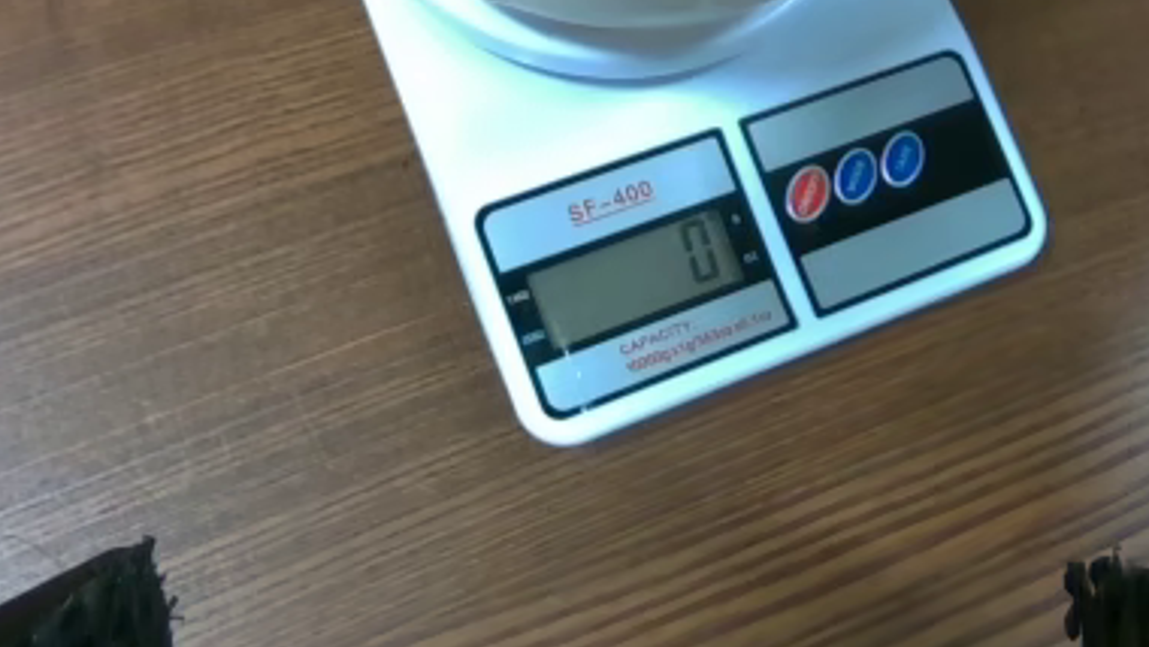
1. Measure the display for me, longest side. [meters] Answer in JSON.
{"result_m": 0.051}
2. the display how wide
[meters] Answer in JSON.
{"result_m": 0.020}
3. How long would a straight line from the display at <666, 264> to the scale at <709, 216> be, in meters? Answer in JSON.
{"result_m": 0.017}
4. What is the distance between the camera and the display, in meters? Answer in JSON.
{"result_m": 0.247}
